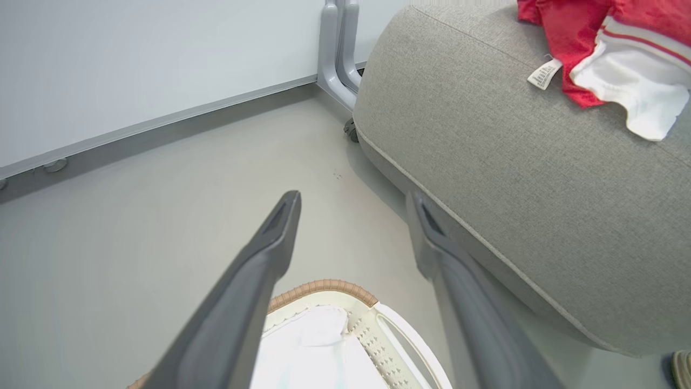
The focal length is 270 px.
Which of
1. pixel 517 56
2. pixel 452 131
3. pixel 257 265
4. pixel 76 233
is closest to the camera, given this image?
pixel 257 265

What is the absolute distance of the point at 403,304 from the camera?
419mm

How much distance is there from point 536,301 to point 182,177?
62.4 centimetres

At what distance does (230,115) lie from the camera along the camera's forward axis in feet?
2.037

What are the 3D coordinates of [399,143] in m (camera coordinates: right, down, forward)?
(0.085, -0.068, 0.419)

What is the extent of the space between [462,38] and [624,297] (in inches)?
13.53

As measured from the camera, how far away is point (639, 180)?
234 millimetres

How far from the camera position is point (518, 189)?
1.009ft

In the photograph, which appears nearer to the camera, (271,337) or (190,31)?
(271,337)

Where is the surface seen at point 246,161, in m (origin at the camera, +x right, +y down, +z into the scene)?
(-0.207, -0.051, 0.546)

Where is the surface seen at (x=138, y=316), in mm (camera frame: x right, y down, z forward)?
(-284, 179, 346)

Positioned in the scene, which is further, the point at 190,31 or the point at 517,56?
the point at 190,31

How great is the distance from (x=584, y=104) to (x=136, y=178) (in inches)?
26.07

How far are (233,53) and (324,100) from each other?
0.279m

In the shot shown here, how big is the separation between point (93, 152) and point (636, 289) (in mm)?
851

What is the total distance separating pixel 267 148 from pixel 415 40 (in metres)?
0.367

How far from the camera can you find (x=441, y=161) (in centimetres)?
37.2

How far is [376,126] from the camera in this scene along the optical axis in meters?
0.443

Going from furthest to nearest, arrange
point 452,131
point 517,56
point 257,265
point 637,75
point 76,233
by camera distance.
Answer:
point 76,233 > point 452,131 > point 517,56 > point 637,75 > point 257,265

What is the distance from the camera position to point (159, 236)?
1.375ft

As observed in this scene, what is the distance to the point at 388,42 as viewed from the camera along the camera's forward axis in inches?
14.97

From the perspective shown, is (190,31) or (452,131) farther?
(190,31)

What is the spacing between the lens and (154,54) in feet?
1.320
